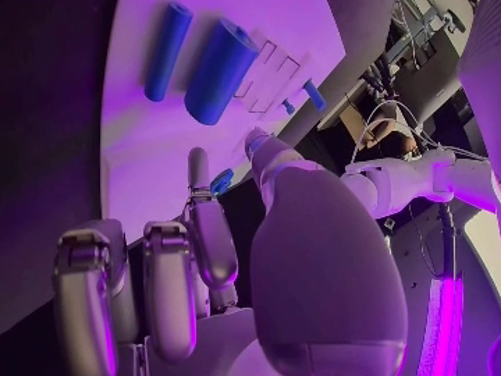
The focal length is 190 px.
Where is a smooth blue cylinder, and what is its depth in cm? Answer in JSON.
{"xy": [176, 18], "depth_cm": 7.3}
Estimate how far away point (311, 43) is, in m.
0.192
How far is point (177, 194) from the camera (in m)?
0.293
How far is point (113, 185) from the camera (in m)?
0.158
